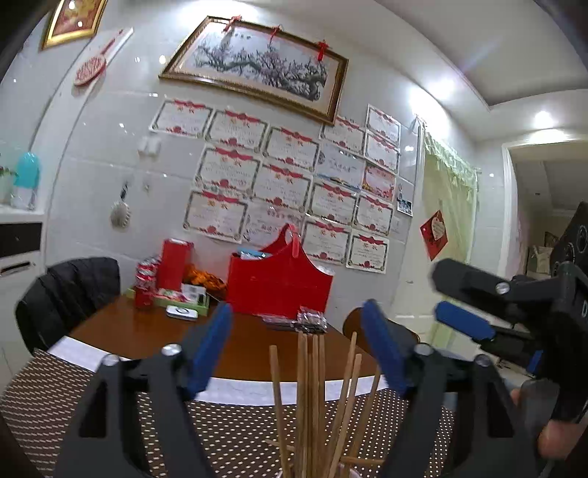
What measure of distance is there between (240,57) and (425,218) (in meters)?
1.609

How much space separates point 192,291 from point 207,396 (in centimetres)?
53.2

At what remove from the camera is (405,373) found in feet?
0.245

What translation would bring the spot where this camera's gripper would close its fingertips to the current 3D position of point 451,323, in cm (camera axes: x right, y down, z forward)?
(12.5, 2.7, 1.3)

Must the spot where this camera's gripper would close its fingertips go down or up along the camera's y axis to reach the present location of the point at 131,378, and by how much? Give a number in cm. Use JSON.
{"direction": "down", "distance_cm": 1.9}

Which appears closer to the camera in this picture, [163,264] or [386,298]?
[163,264]

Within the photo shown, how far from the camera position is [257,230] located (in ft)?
3.336

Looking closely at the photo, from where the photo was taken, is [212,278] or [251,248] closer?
[212,278]

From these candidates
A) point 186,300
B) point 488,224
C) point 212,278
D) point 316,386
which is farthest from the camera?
point 488,224

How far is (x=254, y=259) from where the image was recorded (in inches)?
32.20

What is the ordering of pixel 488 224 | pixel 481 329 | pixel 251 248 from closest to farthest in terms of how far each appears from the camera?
1. pixel 481 329
2. pixel 251 248
3. pixel 488 224

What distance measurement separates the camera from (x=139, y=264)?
0.629 m

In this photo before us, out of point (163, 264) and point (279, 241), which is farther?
point (279, 241)

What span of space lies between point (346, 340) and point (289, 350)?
26.3 centimetres

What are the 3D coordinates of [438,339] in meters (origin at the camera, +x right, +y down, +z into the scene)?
(1.359, 0.885, 1.723)

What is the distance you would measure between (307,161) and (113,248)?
102.7 cm

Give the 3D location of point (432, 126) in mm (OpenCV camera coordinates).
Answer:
(1101, -970, 1396)

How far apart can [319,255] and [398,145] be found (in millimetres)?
909

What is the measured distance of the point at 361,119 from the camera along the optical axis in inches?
45.76

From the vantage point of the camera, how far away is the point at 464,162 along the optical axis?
1556 millimetres

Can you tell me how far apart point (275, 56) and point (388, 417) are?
61.93 inches

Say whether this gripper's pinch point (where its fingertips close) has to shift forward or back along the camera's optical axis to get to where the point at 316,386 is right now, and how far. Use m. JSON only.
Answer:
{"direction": "forward", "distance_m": 0.047}

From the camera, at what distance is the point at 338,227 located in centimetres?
115.3

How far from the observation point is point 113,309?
47.1 cm

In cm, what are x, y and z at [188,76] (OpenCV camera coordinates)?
(-54.0, -85.7, 80.4)

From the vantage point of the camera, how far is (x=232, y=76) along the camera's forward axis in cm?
88.6

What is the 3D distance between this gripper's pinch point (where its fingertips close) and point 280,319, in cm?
74.3
